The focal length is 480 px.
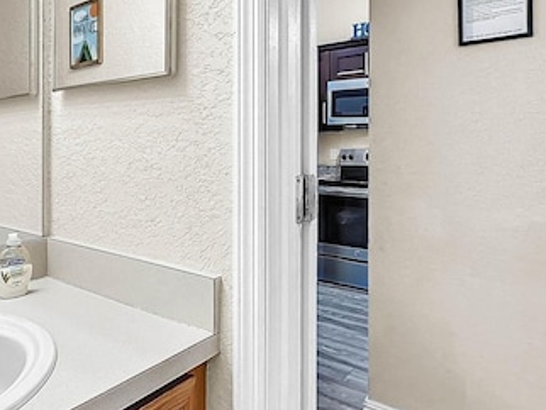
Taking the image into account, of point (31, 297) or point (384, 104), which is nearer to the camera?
point (31, 297)

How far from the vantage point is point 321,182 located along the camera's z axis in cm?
405

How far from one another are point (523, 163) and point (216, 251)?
125 centimetres

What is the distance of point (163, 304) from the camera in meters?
0.99

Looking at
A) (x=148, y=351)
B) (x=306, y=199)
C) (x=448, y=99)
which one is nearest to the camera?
(x=148, y=351)

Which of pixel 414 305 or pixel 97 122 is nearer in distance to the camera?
pixel 97 122

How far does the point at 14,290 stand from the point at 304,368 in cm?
65

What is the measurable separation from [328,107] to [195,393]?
138 inches

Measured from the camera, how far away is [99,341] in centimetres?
85

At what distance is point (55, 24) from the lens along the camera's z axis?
1.14 meters

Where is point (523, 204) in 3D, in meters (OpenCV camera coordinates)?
(0.79, -0.02, 1.79)

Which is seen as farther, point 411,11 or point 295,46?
point 411,11

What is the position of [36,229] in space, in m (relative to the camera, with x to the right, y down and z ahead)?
(-0.62, 0.07, 1.19)

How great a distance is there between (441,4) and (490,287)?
39.6 inches

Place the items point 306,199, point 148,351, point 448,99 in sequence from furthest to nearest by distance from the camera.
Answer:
1. point 448,99
2. point 306,199
3. point 148,351

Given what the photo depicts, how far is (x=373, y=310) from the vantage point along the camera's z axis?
2.11 m

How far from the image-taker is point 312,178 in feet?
3.31

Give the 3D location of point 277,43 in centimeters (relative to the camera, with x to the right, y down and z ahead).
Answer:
(0, -30, 89)

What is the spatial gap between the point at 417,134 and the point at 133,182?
4.11 ft

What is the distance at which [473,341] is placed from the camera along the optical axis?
1.93 meters

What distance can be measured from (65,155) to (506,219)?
4.77ft

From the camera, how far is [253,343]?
91cm

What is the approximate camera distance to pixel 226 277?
0.93 metres
